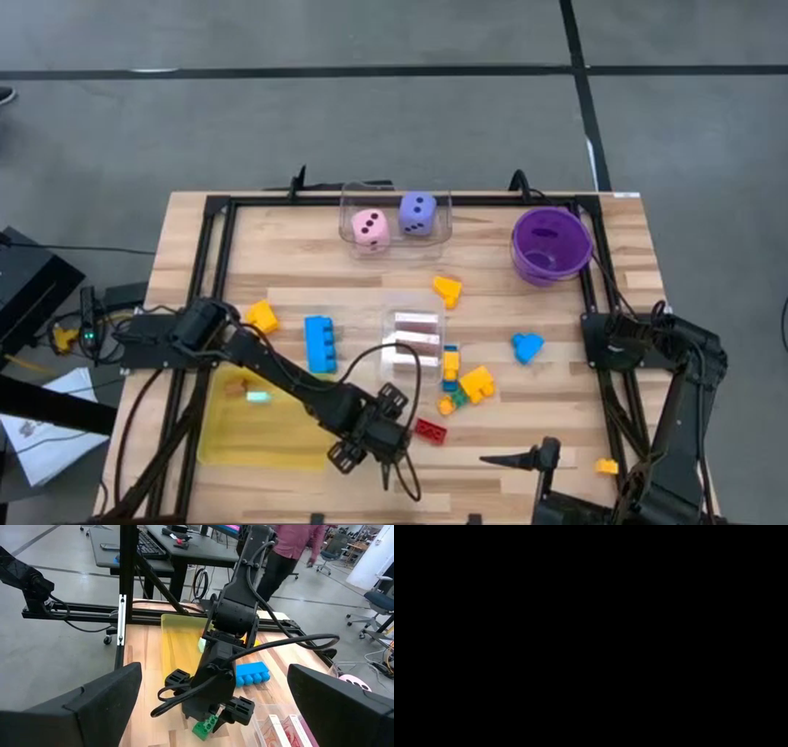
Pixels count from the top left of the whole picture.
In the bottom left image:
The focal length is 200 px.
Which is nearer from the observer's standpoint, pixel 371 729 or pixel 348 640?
pixel 371 729

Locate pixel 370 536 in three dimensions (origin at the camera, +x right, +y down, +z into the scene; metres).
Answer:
(4.255, -2.471, 4.886)

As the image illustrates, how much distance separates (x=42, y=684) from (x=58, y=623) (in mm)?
703

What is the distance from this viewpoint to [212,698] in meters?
0.293

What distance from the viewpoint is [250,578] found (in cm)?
35.4

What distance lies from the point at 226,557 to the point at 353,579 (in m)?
5.265

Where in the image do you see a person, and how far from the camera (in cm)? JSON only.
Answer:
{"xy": [289, 550], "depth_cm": 215.8}

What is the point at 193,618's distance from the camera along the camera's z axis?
2.249ft

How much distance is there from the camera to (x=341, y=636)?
2987mm

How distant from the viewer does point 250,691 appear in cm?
56.1

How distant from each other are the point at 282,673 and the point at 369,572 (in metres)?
5.551

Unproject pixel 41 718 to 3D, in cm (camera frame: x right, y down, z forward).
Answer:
(-3.7, 1.9, 4.7)

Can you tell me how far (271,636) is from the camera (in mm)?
821

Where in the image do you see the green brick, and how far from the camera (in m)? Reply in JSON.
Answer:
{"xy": [206, 726], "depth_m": 0.421}

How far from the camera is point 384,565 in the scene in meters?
4.281

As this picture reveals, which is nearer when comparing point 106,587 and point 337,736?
point 337,736

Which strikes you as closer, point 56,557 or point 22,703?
point 22,703

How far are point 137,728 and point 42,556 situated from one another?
3.416m

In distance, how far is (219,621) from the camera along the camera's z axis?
1.075 ft
